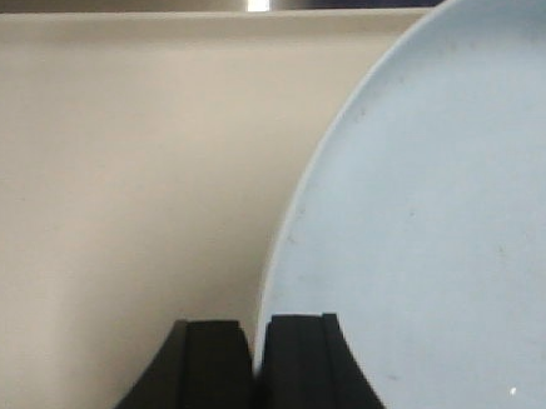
> Which has more distance from the camera: the point at (x=30, y=345) or the point at (x=481, y=11)?
the point at (x=30, y=345)
> How far is the point at (x=190, y=272) from the point at (x=481, y=11)?
0.118 m
> Is the point at (x=190, y=272) or the point at (x=289, y=345) the nearer one?
the point at (x=289, y=345)
> From this vantage point, how far off is the point at (x=143, y=61)?
0.236 m
> Please tell me whether the point at (x=113, y=98) or the point at (x=323, y=404) is farther from the camera.
the point at (x=113, y=98)
